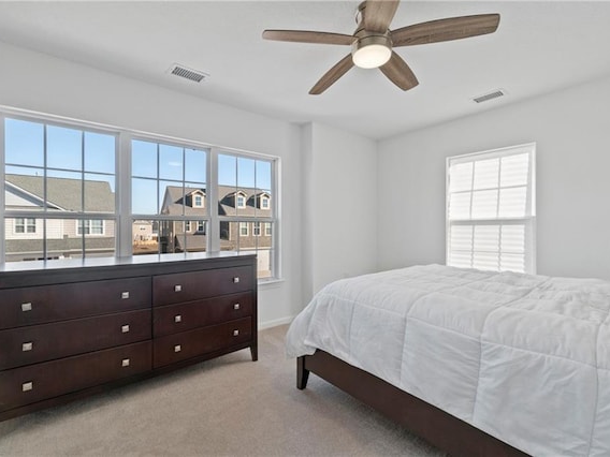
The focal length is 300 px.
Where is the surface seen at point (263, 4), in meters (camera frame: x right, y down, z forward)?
(-0.26, -1.42, 1.93)

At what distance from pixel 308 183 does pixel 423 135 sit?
1.82m

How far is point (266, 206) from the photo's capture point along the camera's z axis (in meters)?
3.99

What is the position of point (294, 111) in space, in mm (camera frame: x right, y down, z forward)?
(-123, -1428, 3672)

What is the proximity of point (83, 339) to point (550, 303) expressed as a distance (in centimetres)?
283

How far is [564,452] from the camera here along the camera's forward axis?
1095mm

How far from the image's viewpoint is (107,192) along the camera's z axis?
2847 millimetres

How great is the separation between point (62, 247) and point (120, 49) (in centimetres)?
173

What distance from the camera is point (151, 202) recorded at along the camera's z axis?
3.10 m

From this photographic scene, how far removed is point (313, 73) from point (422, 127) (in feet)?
7.18

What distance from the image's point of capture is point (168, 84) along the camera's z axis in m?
2.99

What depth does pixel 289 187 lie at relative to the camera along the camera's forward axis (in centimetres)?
409

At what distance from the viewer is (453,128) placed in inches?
157

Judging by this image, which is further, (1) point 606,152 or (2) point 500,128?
(2) point 500,128

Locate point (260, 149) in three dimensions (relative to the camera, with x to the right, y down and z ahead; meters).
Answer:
(-0.56, -1.00, 3.82)

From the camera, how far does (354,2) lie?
6.18 ft

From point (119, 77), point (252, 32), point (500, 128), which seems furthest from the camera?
point (500, 128)

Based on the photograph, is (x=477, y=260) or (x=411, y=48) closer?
(x=411, y=48)

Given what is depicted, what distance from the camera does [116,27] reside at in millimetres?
2134

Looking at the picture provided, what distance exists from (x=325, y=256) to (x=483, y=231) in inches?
79.9

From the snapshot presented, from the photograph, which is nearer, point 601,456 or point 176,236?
point 601,456

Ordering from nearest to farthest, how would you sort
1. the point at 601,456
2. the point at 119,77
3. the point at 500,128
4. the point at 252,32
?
the point at 601,456 → the point at 252,32 → the point at 119,77 → the point at 500,128

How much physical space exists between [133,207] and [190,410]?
1.93 meters
